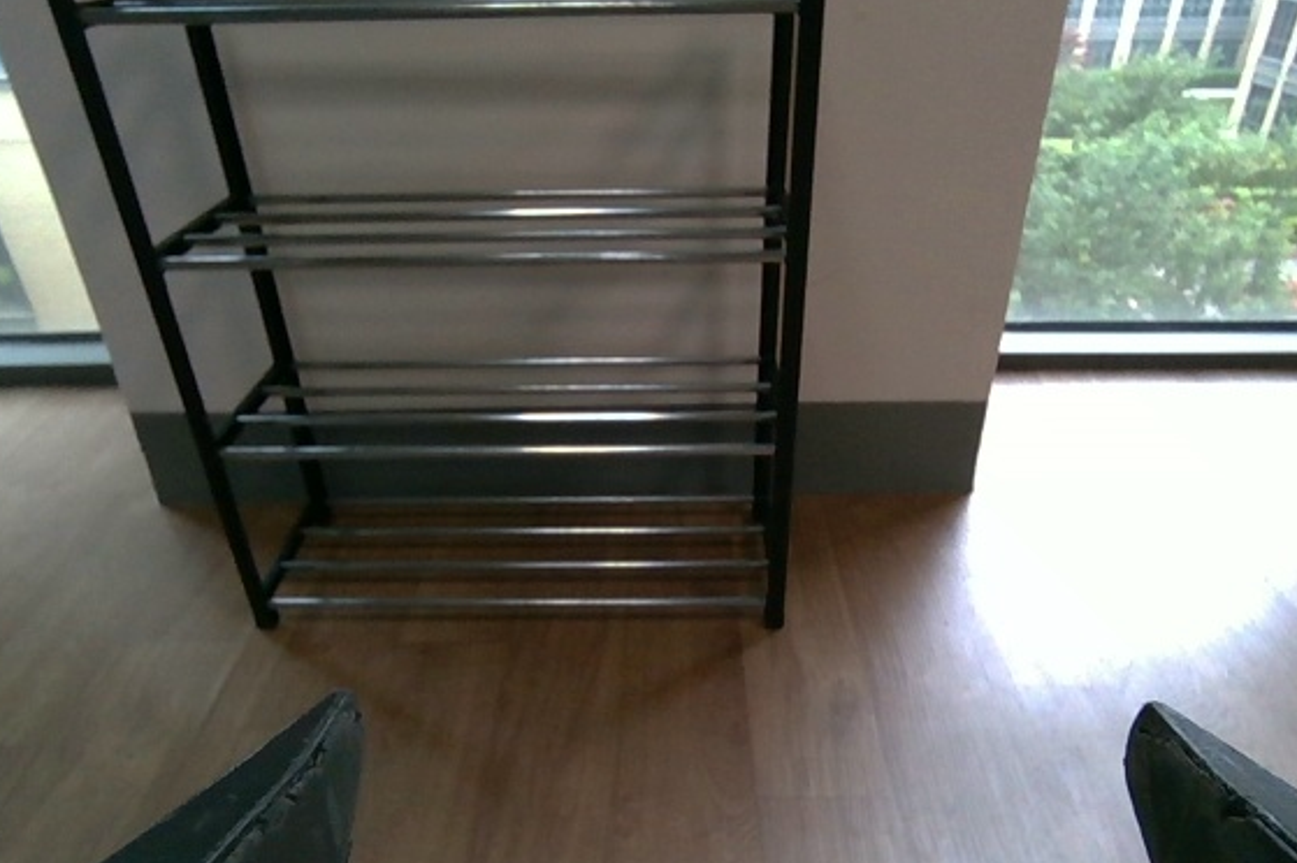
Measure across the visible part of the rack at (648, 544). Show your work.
True size ≈ 51.3 cm
Opposite edges: (145, 288), (803, 288)
Size in pixels = 803 - 145 = 658 px
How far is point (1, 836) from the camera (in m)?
0.68
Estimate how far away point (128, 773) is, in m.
0.73
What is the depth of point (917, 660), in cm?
83.6
